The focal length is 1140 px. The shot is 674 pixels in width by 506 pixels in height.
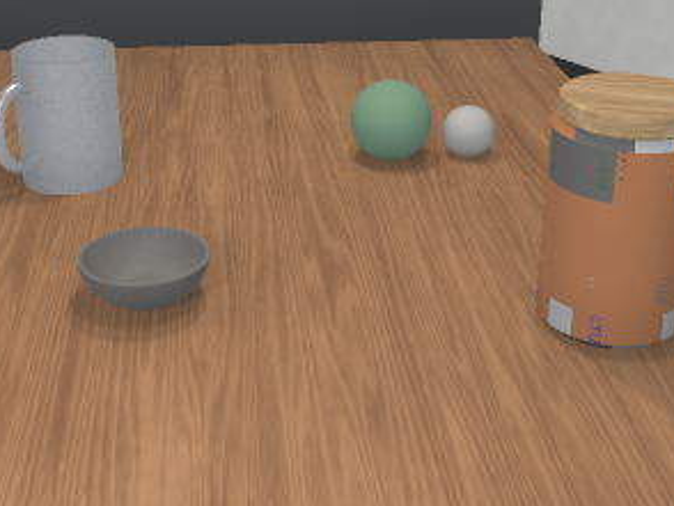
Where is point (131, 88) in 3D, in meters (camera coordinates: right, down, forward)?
(-0.202, -0.163, 1.116)

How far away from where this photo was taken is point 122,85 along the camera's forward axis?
1.12m

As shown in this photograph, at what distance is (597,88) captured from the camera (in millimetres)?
662

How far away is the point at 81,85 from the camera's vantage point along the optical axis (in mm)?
847

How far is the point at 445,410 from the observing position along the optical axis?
62.9 cm

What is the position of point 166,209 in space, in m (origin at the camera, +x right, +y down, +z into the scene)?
(-0.129, -0.033, 0.860)

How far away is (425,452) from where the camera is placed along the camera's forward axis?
1.957ft

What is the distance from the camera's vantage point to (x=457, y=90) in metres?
1.11

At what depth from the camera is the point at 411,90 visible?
922 millimetres

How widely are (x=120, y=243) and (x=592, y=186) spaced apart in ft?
1.02

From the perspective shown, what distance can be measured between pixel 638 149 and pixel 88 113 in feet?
1.40

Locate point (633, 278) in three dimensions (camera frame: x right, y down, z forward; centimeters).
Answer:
(16.9, 1.4, 65.9)

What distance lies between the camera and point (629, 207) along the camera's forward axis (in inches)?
25.20

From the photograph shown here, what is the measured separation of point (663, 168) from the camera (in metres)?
0.63
